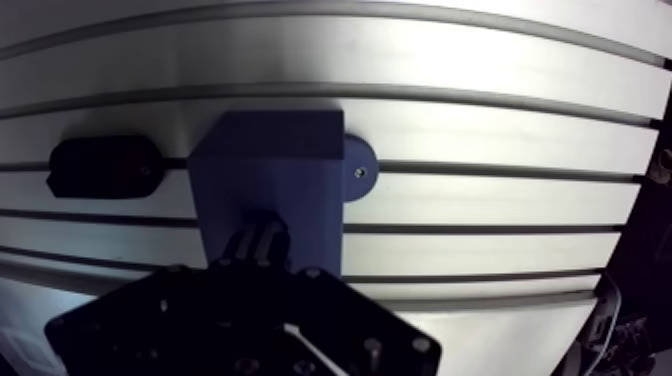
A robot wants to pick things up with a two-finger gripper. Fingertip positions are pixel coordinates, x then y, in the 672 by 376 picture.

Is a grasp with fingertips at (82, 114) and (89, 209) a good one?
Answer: Yes

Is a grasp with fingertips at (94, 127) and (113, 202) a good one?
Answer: Yes

